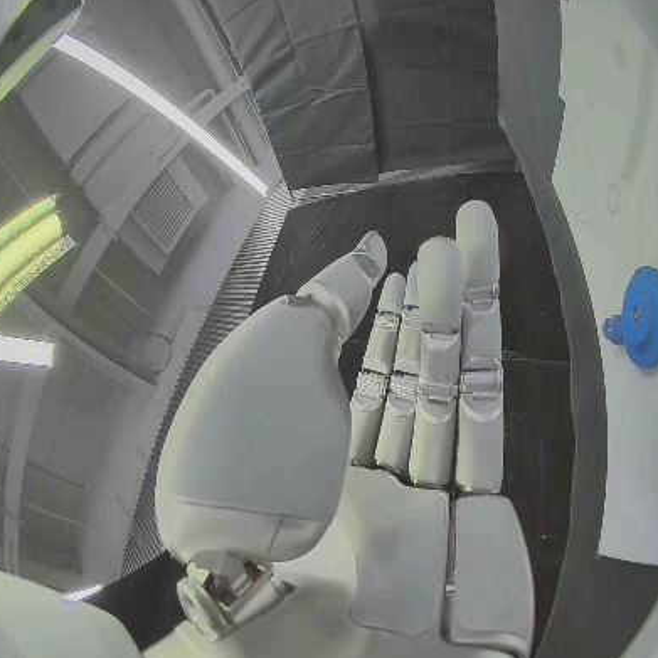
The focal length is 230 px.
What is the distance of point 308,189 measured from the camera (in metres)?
1.528

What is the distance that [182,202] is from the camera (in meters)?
1.588

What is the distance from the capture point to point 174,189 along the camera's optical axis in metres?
1.500

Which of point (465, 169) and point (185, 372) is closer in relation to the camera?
point (465, 169)

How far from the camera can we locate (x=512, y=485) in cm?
48.5

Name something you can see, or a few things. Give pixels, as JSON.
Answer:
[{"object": "gear", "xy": [647, 315]}]

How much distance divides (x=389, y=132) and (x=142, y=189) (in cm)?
166.9

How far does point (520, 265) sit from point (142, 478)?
7.205 feet

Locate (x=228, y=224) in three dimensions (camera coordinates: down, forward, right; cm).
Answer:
(-75.9, 186.9, -91.1)

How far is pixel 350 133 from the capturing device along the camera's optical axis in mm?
1069

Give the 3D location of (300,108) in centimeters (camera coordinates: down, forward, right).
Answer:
(-98.7, 104.8, -15.9)

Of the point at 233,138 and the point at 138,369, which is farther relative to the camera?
the point at 233,138

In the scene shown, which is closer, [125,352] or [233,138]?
[125,352]

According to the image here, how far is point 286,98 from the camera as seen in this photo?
3.360 ft

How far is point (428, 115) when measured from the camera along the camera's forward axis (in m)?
0.869

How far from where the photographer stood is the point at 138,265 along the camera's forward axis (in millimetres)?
1351

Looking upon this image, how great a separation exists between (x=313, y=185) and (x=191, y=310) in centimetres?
112.8

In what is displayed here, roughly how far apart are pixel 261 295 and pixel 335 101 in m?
0.916
